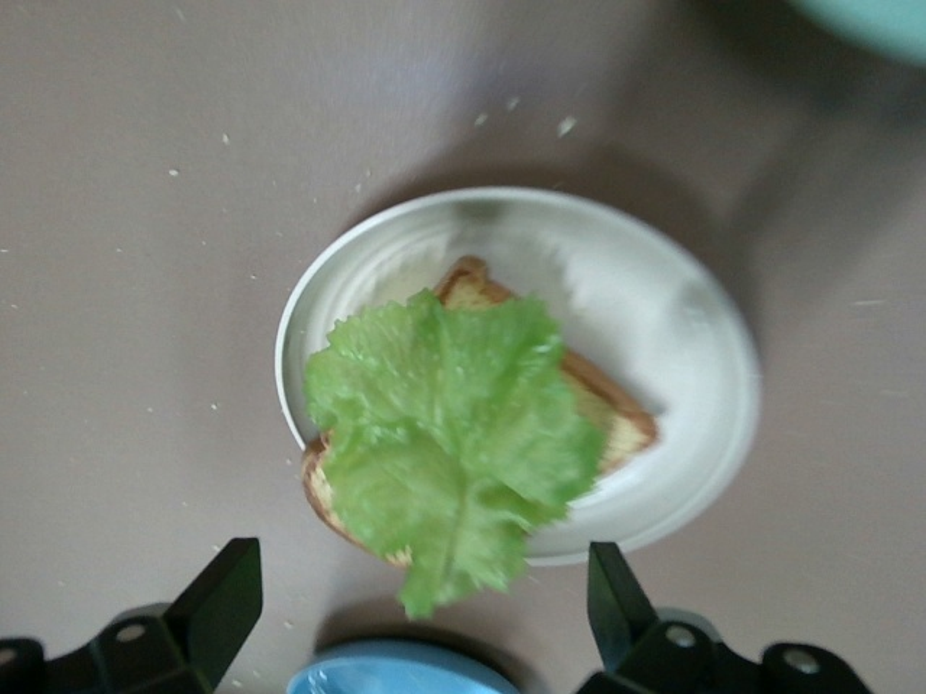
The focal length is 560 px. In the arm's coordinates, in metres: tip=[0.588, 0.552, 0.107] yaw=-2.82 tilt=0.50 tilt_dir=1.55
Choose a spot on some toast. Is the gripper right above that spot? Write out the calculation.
Toast: pixel (619, 420)
Spot straight below the gripper: (458, 442)
Gap right in the picture ≈ 0.062 m
Gap up in the picture ≈ -0.017 m (measured in the arm's xy plane; from this camera angle, the point appears above the landing spot)
Picture right, in the arm's axes = (cos(yaw), sin(yaw)) = (cos(-2.82), sin(-2.82)) = (-0.949, -0.316)
Picture up, in the arm's axes = (-sin(yaw), cos(yaw)) = (0.316, -0.949)
Move = gap right × picture right + gap up × picture up = 0.062 × (-0.949, -0.316) + (-0.017) × (0.316, -0.949) = (-0.064, -0.003) m
Goal = tip + move = (0.588, 0.552) + (-0.064, -0.003) = (0.524, 0.549) m
Distance to move = √((-0.064)² + (-0.003)²) = 0.064 m
Lined up (within 0.02 m)? 0.064 ≥ 0.02, so no
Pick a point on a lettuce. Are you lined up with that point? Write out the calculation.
Lettuce: pixel (447, 420)
Spot straight below the gripper: (458, 442)
Gap right in the picture ≈ -0.005 m
Gap up in the picture ≈ 0.008 m
Picture right, in the arm's axes = (cos(yaw), sin(yaw)) = (cos(-2.82), sin(-2.82)) = (-0.949, -0.316)
Picture up, in the arm's axes = (-sin(yaw), cos(yaw)) = (0.316, -0.949)
Move = gap right × picture right + gap up × picture up = -0.005 × (-0.949, -0.316) + 0.008 × (0.316, -0.949) = (0.007, -0.006) m
Goal = tip + move = (0.588, 0.552) + (0.007, -0.006) = (0.595, 0.546) m
Distance to move = √(0.007² + (-0.006)²) = 0.009 m
Lined up (within 0.02 m)? 0.009 < 0.02, so yes
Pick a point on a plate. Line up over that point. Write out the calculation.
Plate: pixel (680, 318)
Spot straight below the gripper: (458, 442)
Gap right in the picture ≈ 0.080 m
Gap up in the picture ≈ 0.027 m
Picture right, in the arm's axes = (cos(yaw), sin(yaw)) = (cos(-2.82), sin(-2.82)) = (-0.949, -0.316)
Picture up, in the arm's axes = (-sin(yaw), cos(yaw)) = (0.316, -0.949)
Move = gap right × picture right + gap up × picture up = 0.080 × (-0.949, -0.316) + 0.027 × (0.316, -0.949) = (-0.067, -0.051) m
Goal = tip + move = (0.588, 0.552) + (-0.067, -0.051) = (0.521, 0.501) m
Distance to move = √((-0.067)² + (-0.051)²) = 0.084 m
Lined up already (within 0.02 m)? 0.084 ≥ 0.02, so no
